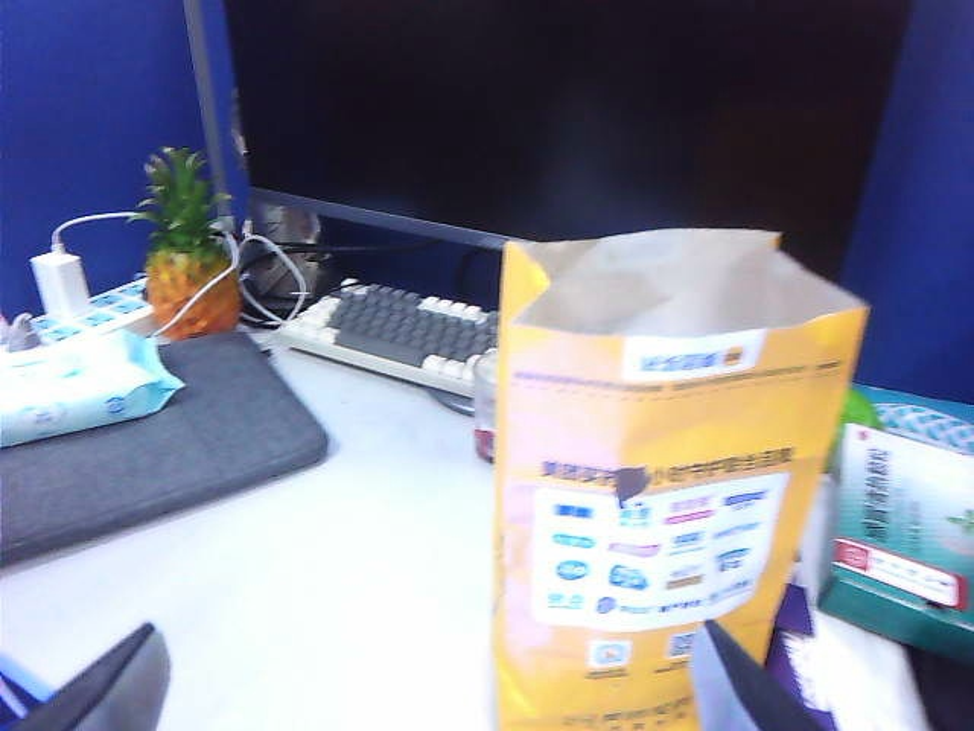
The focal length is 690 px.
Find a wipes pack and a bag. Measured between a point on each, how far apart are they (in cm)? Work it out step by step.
Wipes pack: at (76, 389), depth: about 62.5 cm
Bag: at (670, 504), depth: about 31.2 cm
Gap across the image: about 45.6 cm
Depth gap = 62.5 - 31.2 = 31.3 cm
Distance = sqrt(gap across the image^2 + depth gap^2) = sqrt(45.6^2 + 31.3^2) = 55.3 cm
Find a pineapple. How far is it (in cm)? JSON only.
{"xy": [190, 252], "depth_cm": 78.6}
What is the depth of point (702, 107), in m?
0.54
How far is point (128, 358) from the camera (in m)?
0.68
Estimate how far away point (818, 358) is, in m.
0.29
